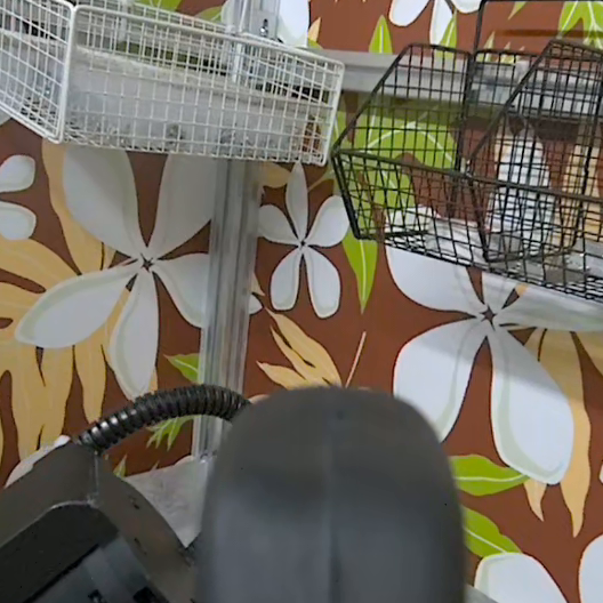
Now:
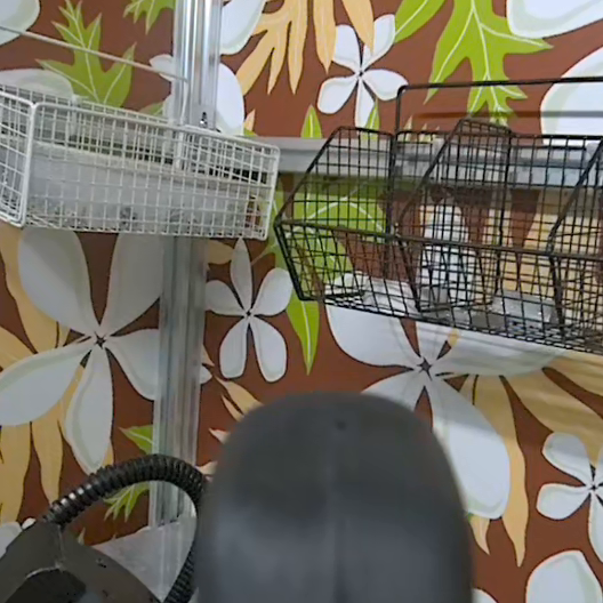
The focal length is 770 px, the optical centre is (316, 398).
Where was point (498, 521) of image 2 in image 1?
[556, 487]
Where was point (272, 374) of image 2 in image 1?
[324, 309]
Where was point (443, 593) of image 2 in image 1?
on the gripper
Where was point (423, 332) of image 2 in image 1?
[489, 280]
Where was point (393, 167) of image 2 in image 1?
[469, 91]
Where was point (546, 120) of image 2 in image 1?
out of view
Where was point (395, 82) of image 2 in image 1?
out of view
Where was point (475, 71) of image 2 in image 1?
out of view
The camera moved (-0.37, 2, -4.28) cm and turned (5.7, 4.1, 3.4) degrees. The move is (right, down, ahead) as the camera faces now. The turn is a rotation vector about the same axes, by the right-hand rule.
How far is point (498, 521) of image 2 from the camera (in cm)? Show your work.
Match in image 1: (556, 487)
Lens distortion: small, but non-square pixels can throw off triangulation
Depth by eye: about 67.6 cm
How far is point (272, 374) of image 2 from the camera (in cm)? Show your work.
Match in image 1: (324, 309)
Lens distortion: small, but non-square pixels can throw off triangulation
Depth by eye: about 83.5 cm
